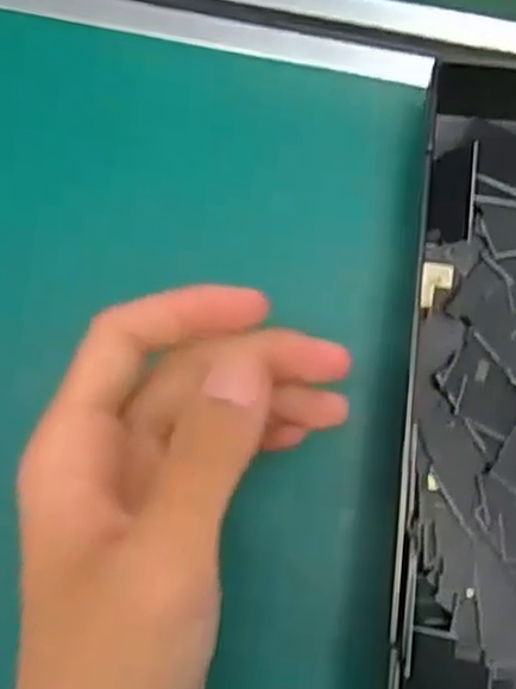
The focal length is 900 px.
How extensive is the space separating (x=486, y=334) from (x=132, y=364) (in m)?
0.146

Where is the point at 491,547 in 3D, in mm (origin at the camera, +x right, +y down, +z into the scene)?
(84, 73, 327)

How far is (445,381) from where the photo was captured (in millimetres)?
333

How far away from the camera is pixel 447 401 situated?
1.093 feet

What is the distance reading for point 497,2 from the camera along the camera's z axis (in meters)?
0.411

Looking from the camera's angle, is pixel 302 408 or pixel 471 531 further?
pixel 471 531

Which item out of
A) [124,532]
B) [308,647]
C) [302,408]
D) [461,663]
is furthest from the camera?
[308,647]

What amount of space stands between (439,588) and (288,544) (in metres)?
0.062

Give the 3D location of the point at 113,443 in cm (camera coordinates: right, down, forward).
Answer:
(-4.2, 2.8, 26.5)

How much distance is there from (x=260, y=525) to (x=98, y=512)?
0.395 feet

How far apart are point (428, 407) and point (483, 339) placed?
0.036 m

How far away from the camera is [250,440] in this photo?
0.250m

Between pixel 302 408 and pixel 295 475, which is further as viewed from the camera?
pixel 295 475

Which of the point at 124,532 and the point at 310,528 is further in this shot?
the point at 310,528

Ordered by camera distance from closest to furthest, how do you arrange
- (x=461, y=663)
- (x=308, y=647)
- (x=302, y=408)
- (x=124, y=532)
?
(x=124, y=532) → (x=302, y=408) → (x=461, y=663) → (x=308, y=647)

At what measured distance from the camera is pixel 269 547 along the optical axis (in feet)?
1.172

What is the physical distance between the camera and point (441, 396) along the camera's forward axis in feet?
1.095

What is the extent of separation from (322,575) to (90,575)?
140 mm

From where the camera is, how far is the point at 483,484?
1.077ft

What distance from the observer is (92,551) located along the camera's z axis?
247mm

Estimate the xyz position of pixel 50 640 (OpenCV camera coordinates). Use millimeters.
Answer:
(-56, 79, 251)

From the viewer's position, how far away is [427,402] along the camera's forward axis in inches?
13.20

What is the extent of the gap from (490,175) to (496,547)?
5.68 inches
